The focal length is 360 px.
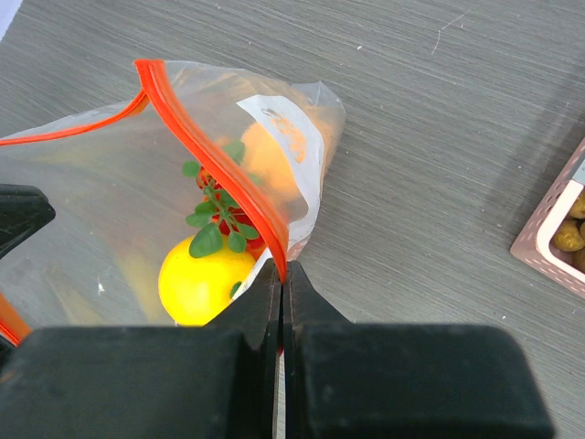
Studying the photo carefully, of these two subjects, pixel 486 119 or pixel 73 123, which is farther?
pixel 73 123

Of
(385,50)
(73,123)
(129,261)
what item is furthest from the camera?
(73,123)

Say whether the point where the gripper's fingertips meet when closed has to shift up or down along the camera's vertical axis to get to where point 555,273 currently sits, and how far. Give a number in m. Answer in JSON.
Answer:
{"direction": "down", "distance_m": 0.026}

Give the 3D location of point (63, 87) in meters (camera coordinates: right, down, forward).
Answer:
(-0.298, -0.181, 0.472)

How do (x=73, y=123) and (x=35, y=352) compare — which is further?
(x=73, y=123)

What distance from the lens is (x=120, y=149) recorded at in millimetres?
448

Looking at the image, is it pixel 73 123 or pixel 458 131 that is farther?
pixel 73 123

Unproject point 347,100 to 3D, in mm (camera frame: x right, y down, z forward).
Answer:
(68, -139, 403)

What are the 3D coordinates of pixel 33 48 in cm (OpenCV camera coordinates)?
(-34.9, -24.1, 48.8)

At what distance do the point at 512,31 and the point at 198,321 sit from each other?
429 mm

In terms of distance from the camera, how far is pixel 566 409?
333 mm

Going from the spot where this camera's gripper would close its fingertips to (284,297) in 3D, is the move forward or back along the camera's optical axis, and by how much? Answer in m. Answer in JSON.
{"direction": "back", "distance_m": 0.045}

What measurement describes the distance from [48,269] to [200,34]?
1.147 feet

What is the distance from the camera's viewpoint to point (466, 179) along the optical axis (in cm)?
37.1

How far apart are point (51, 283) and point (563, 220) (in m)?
0.554

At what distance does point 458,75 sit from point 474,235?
0.569 feet

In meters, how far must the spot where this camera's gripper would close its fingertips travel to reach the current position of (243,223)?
0.142

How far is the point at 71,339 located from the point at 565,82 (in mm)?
477

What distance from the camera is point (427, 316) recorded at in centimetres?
36.3

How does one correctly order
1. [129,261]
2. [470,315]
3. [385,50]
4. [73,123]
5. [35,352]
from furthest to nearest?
[73,123]
[129,261]
[385,50]
[470,315]
[35,352]

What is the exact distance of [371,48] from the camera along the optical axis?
405mm

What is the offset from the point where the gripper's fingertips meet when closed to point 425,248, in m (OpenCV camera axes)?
(0.145, 0.008, 0.221)

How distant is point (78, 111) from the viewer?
46.4cm

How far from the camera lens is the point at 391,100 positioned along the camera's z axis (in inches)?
15.51

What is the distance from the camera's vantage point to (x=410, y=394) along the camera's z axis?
3.0cm

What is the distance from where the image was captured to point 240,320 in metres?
0.083

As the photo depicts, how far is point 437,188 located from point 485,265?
3.58 inches
